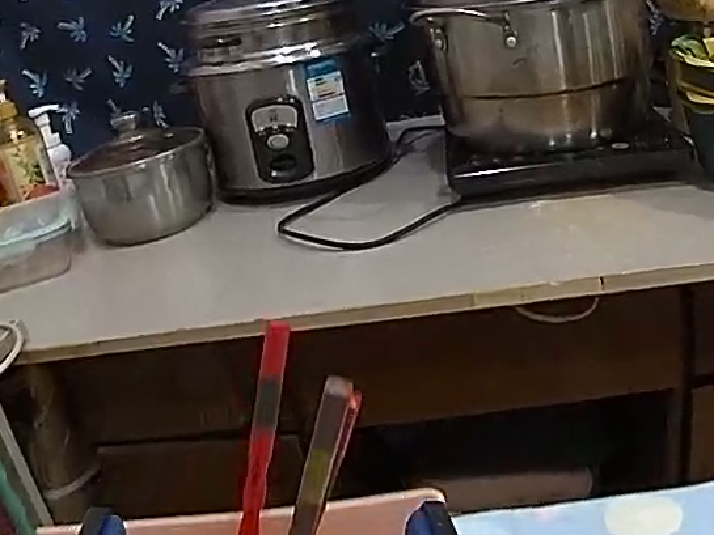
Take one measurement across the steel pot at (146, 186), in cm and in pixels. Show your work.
Physical span ≈ 17.9 cm
Opposite edges: (72, 187), (210, 167)
Span in the image = √((210 - 72)² + (187 - 167)²) = 139 px
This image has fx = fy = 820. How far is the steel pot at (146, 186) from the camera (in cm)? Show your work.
Depth = focal length · physical span / span in the image = 820 · 17.9 / 139 = 105.6 cm
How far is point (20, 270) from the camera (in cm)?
97.2
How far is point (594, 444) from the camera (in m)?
1.18
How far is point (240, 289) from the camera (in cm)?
81.9
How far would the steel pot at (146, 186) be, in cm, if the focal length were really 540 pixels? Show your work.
Depth = focal length · physical span / span in the image = 540 · 17.9 / 139 = 69.5 cm
